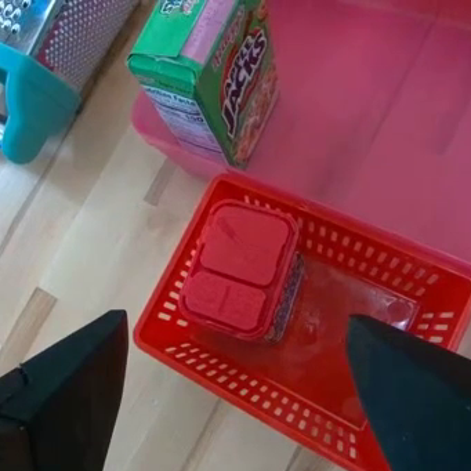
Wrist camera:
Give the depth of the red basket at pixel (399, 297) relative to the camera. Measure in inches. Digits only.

10.7

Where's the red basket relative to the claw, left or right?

right

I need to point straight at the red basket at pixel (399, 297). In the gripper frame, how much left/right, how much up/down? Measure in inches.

right 4.5, down 2.5

